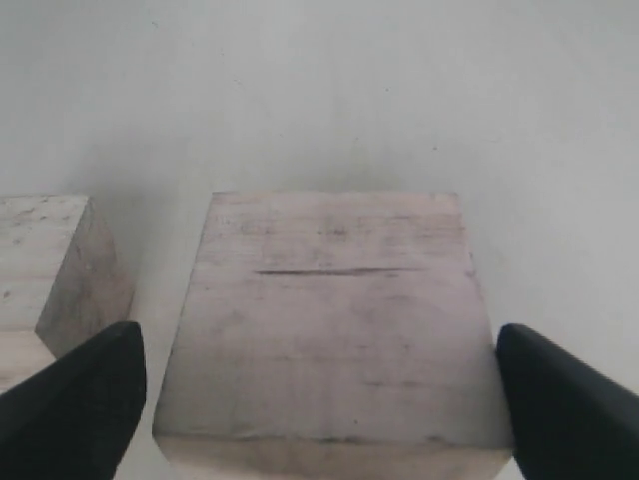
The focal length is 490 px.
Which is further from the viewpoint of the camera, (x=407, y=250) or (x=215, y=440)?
(x=407, y=250)

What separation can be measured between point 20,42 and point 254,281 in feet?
1.240

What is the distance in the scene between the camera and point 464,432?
104mm

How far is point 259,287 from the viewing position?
0.130 metres

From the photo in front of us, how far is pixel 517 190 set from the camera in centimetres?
27.3

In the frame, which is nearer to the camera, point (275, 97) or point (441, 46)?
point (275, 97)

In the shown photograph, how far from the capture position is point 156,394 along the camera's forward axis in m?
0.197

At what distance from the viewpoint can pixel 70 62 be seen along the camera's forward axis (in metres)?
0.372

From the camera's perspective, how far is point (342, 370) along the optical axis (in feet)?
0.373

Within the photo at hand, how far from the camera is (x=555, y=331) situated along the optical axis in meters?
0.214

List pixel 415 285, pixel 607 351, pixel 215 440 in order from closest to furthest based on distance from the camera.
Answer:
pixel 215 440
pixel 415 285
pixel 607 351

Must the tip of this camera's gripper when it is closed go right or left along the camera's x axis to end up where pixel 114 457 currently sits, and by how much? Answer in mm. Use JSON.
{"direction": "left", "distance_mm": 42}

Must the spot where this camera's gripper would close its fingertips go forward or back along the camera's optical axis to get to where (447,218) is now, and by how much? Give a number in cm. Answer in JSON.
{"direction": "forward", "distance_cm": 2.4}

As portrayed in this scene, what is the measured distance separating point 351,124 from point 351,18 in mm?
147

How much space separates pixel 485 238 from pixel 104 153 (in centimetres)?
22.5

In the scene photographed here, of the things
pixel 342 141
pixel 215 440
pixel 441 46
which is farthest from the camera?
pixel 441 46

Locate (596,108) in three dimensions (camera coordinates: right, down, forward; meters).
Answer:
(0.180, -0.072, 0.322)

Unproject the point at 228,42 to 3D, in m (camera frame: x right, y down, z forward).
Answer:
(-0.071, -0.140, 0.390)

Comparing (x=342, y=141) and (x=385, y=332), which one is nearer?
(x=385, y=332)

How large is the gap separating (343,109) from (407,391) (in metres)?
0.243

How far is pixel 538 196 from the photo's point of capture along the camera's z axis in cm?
26.9

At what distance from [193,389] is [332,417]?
0.105ft

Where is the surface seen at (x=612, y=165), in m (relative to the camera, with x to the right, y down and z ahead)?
(0.168, -0.031, 0.284)

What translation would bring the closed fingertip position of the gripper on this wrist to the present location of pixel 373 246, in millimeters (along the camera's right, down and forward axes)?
(16, -25, 18)

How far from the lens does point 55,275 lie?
6.34 inches

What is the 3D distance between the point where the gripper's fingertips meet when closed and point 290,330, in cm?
0.8
